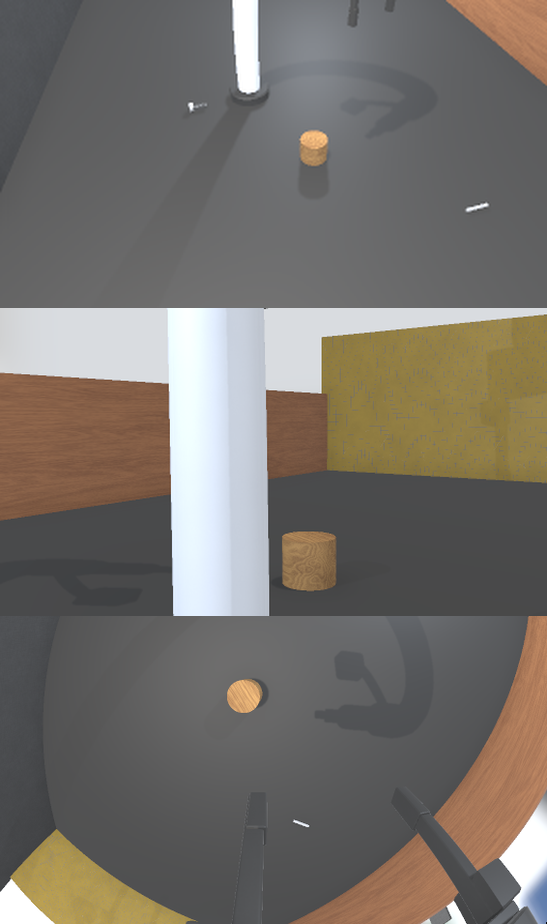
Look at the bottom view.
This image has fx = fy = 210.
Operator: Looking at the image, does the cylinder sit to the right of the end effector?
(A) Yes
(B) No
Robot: B
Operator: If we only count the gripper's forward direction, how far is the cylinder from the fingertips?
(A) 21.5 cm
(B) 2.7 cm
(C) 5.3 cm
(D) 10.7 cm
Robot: A
